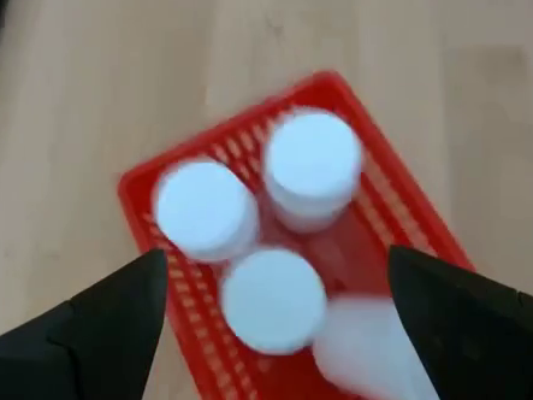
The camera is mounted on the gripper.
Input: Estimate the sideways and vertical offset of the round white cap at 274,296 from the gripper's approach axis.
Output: 0.2 cm to the right, 2.4 cm down
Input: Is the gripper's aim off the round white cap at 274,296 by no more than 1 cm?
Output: no
